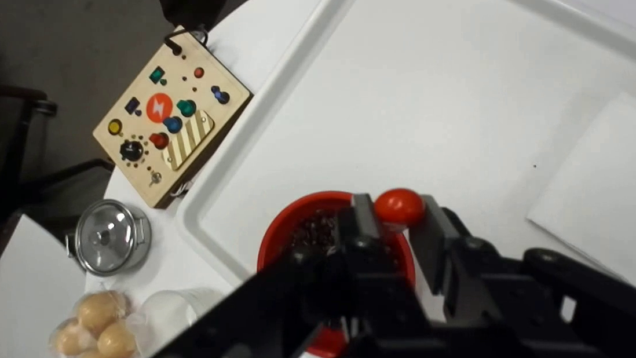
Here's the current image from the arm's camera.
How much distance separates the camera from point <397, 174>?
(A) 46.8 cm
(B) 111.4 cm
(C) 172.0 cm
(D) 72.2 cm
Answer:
A
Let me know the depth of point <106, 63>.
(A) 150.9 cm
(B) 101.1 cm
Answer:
A
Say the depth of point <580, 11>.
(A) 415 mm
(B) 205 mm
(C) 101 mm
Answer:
A
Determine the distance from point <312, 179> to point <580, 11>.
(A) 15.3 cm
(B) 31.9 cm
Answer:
B
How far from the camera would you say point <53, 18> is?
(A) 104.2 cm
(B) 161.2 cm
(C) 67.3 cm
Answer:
B
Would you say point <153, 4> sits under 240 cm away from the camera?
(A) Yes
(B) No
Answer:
A
